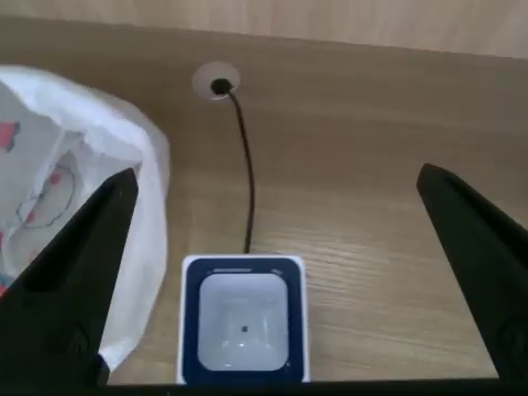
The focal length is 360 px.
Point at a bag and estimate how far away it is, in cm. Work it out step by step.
Position in the image: (22, 136)
Endpoints: (0, 273), (111, 97)
Span in pixels = √((111 − 0)² + (273 − 97)²) = 208 px
Actual span ≈ 19.5 cm
Distance from the camera = focal length × actual span / span in pixels = 360 × 19.5 / 208 = 33.8 cm
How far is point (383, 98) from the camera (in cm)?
41.4
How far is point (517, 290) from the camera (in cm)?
7.7
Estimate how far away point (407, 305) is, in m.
0.318
